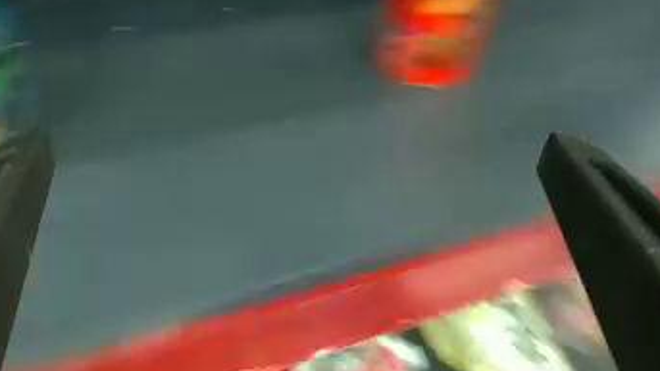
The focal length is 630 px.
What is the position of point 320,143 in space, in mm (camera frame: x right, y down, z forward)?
(-8, -29, 435)

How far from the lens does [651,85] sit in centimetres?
53.6

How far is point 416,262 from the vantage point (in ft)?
1.18

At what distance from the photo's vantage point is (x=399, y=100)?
0.48m

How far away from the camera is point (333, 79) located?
19.62 inches

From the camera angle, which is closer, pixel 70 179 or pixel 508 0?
pixel 70 179

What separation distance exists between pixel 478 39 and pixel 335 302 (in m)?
0.33

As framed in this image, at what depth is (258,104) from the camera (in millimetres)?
461

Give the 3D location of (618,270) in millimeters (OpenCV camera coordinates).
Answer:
(46, 14, 107)

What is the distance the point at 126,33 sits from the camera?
0.51 metres

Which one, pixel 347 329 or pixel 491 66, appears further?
pixel 491 66

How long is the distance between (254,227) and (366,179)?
0.09 m

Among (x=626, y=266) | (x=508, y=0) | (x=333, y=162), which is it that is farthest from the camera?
(x=508, y=0)

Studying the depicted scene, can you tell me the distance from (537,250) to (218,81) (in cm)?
25.5

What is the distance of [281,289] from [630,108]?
0.33 meters

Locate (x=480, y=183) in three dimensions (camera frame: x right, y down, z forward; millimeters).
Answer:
(95, -1, 421)

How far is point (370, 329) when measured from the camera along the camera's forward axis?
0.36 meters

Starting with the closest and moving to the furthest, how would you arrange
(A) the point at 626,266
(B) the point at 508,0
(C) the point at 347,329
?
(A) the point at 626,266 → (C) the point at 347,329 → (B) the point at 508,0

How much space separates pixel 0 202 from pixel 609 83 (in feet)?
1.71

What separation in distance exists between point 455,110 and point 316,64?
115 millimetres

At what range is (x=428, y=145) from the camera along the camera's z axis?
446 millimetres

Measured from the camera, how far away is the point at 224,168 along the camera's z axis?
0.40m

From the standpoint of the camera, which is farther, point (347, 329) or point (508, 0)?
point (508, 0)
